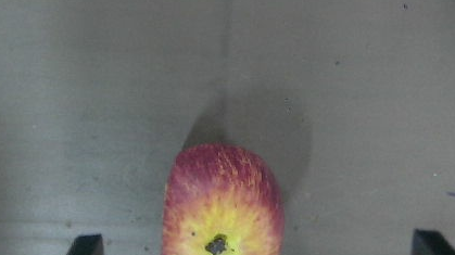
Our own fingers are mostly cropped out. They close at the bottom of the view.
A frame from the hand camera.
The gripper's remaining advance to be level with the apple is 0.07 meters.
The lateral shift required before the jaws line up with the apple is 0.01 meters to the left.
